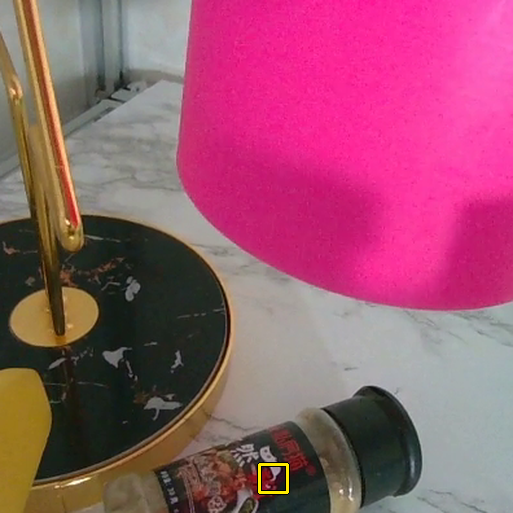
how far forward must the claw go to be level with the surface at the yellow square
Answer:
3.5 centimetres.
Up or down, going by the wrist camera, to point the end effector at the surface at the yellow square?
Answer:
Down in the wrist-cam view.
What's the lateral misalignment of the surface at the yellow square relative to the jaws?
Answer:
That's 0.9 centimetres left.
